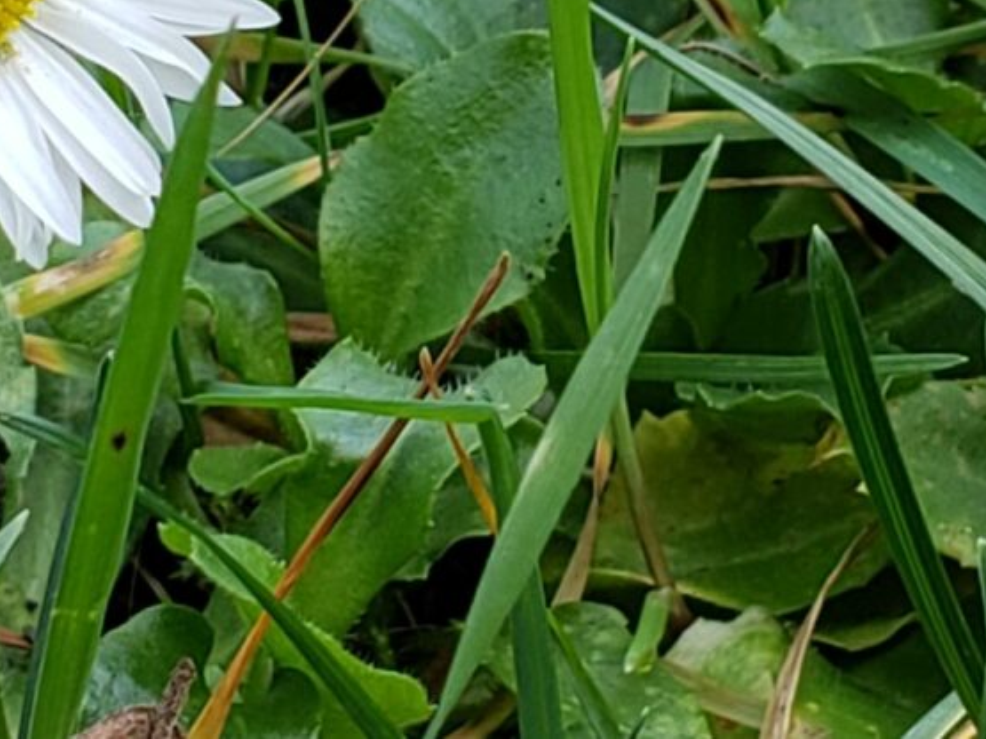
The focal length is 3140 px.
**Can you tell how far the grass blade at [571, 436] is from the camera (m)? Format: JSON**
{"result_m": 0.120}

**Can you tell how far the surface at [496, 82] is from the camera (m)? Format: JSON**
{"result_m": 0.145}

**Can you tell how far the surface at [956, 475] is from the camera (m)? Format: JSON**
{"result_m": 0.141}

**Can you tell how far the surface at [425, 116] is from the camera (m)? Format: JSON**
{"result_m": 0.145}

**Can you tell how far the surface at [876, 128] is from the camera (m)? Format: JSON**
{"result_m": 0.148}

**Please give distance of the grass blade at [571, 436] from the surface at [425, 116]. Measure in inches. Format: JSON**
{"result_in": 1.1}

